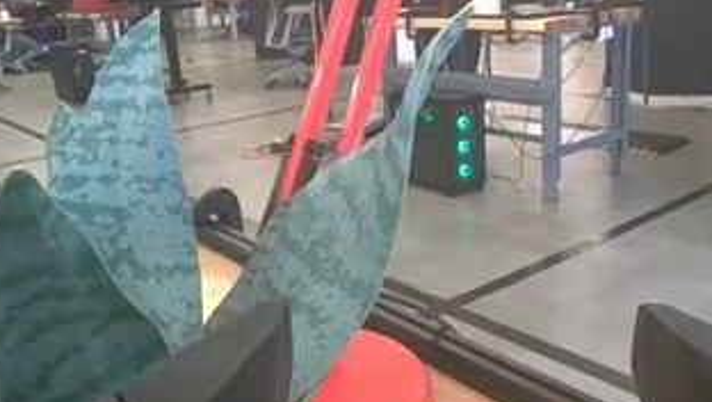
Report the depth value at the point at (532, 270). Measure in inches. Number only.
105.0

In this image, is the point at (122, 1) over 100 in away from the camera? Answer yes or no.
yes

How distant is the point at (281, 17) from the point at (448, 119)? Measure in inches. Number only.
70.9

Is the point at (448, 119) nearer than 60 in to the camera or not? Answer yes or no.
no

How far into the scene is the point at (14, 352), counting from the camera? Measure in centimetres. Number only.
15.1

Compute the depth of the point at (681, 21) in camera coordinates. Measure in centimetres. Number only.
411.2

